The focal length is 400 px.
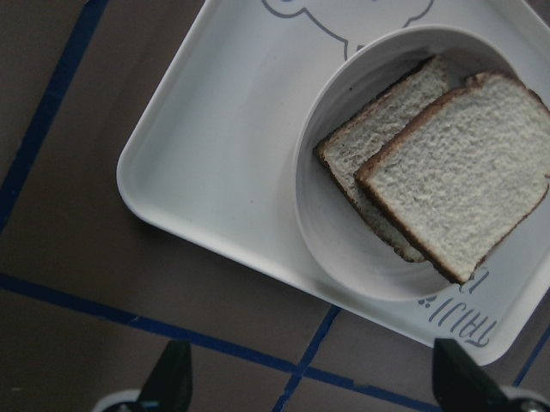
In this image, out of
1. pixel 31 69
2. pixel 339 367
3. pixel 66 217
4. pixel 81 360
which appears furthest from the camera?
pixel 339 367

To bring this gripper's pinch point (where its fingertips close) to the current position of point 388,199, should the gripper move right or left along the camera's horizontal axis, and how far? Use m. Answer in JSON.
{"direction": "right", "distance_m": 0.061}

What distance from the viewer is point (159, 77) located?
255mm

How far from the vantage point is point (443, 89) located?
10.70 inches

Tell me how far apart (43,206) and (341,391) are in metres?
0.287

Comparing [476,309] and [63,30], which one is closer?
[63,30]

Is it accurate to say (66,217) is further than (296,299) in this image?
No

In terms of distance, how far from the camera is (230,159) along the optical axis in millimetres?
277

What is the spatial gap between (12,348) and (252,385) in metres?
0.179

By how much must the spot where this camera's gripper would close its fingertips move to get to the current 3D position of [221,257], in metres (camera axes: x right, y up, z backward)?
(-0.053, 0.021, -0.132)

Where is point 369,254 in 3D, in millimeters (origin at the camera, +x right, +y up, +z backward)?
(72, -37, -311)

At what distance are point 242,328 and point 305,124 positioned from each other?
0.165 metres

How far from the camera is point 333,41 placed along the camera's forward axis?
0.278 m

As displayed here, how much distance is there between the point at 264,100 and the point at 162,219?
107mm

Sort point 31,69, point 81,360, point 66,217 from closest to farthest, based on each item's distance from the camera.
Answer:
1. point 31,69
2. point 66,217
3. point 81,360

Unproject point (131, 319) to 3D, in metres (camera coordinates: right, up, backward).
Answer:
(-0.106, -0.081, -0.289)

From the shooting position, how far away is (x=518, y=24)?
0.310 m

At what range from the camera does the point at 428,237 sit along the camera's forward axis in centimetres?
26.8

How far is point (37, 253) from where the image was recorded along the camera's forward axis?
0.261 m

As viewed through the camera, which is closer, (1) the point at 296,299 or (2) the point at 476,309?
(1) the point at 296,299

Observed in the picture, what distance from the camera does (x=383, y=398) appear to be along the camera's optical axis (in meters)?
0.377

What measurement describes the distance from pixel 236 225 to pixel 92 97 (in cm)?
12.5

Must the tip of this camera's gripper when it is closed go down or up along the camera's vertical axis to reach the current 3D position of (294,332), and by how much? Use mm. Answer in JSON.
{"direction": "down", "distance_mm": 46}

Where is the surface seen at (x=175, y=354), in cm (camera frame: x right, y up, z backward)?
(-3.4, -4.9, -13.4)

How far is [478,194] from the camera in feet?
0.886

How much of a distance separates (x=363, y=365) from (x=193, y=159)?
238mm

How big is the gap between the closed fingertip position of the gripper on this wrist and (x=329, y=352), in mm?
199
